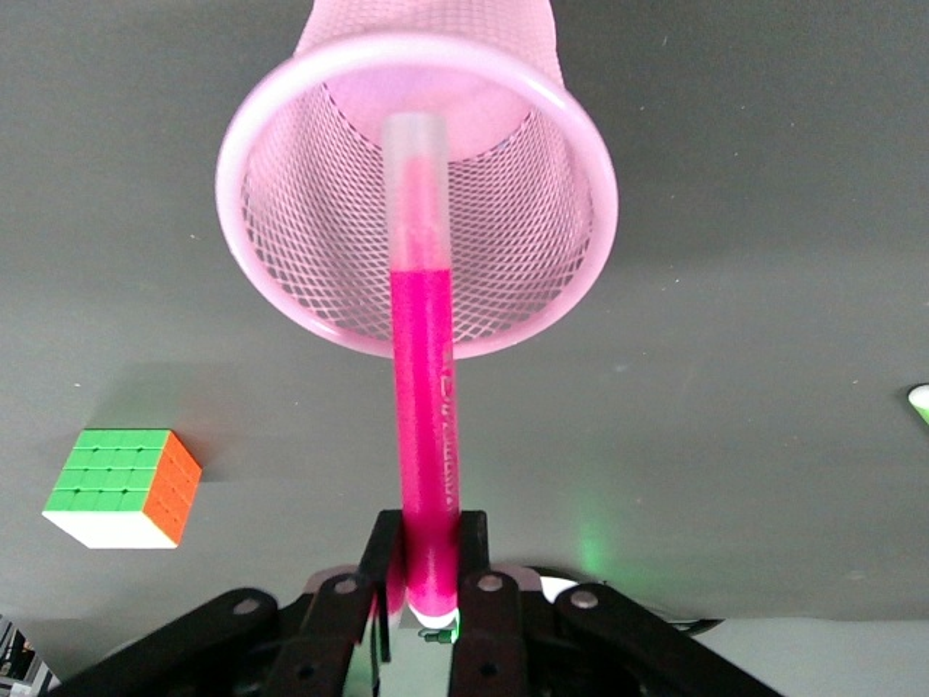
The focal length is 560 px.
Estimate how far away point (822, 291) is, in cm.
27.7
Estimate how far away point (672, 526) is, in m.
0.51
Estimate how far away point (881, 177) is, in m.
0.23
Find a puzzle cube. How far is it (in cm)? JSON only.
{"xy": [124, 492], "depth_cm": 34.7}
